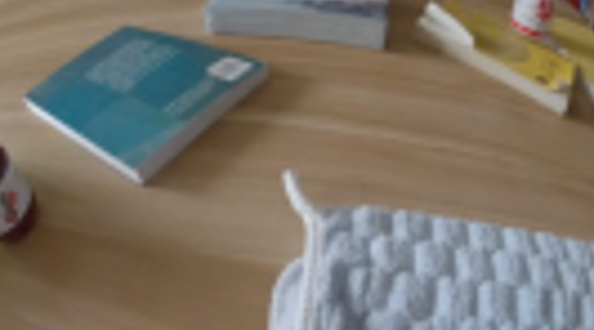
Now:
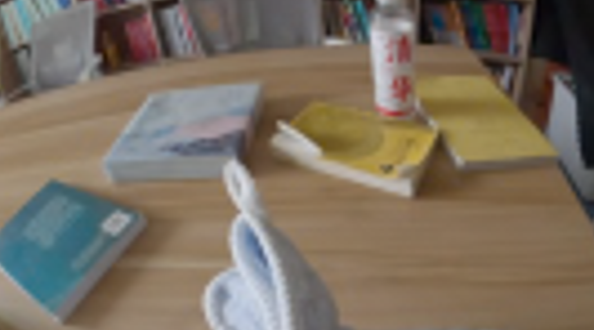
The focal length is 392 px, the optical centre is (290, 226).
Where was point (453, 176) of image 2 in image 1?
[587, 108]
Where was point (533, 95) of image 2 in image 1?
hidden
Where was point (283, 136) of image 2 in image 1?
[430, 19]
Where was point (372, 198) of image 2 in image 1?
[527, 104]
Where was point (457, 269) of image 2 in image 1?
out of view
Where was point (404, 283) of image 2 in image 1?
[575, 195]
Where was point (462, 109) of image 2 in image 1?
[584, 51]
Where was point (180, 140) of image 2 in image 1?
out of view
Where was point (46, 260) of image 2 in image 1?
[123, 105]
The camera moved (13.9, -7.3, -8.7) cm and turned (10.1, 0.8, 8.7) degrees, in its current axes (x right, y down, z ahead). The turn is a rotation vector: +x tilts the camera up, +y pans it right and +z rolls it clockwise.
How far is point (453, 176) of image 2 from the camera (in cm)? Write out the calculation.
Match in image 1: (587, 108)
Lens distortion: too large to triangulate
Depth by eye ≈ 48.5 cm
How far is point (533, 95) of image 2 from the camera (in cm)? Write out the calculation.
Match in image 1: hidden, so can't triangulate
Depth by eye ≈ 165.6 cm
